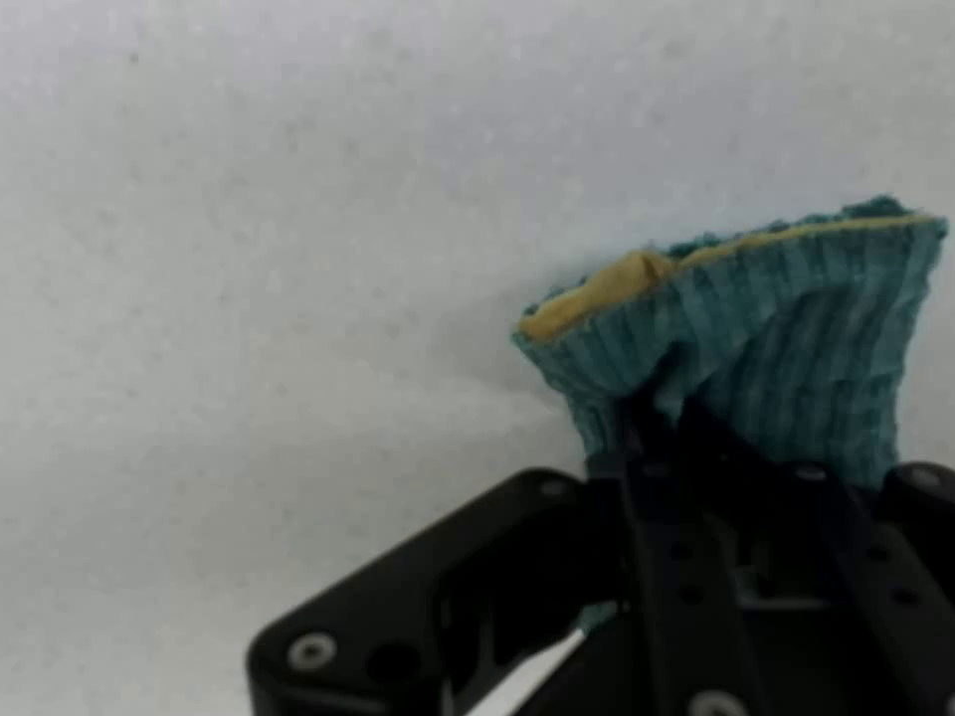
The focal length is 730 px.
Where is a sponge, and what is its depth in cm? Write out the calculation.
Position in the image: (825, 338)
Opposite edges: (533, 303), (908, 346)
Apparent span = √((908 - 533)² + (346 - 303)²) = 377 px
True span ≈ 7.5 cm
Depth = focal length × true span / apparent span = 730 × 7.5 / 377 = 14.5 cm
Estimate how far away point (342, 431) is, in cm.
18.7
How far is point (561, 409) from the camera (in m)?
0.18
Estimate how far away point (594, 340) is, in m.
0.14
